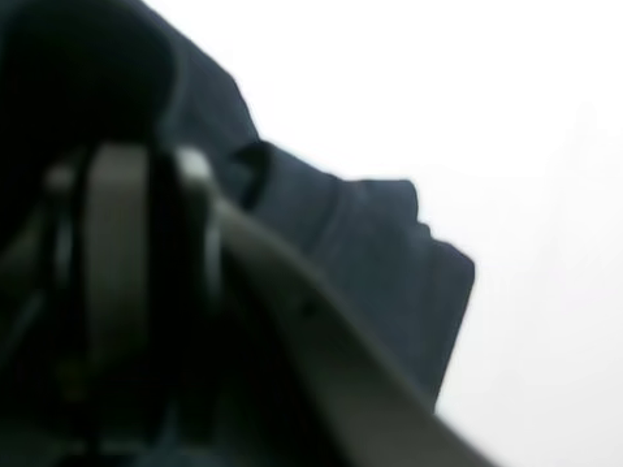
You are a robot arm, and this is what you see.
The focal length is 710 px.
Prompt: Give an estimate of the distance between the surface at (511, 216) and the surface at (419, 442).
(1) 0.365 m
(2) 0.260 m
Response: (2) 0.260 m

Prompt: I need to know which of the surface at (338, 413) and the surface at (249, 57) is farther from the camera.
(1) the surface at (249, 57)
(2) the surface at (338, 413)
Response: (1) the surface at (249, 57)

Prompt: Which is nearer to the camera, would you say: the surface at (360, 178) or the surface at (537, 403)?
(1) the surface at (537, 403)
(2) the surface at (360, 178)
Response: (2) the surface at (360, 178)

Prompt: Say the depth of the surface at (511, 216).
(1) 0.151 m
(2) 0.316 m
Response: (2) 0.316 m

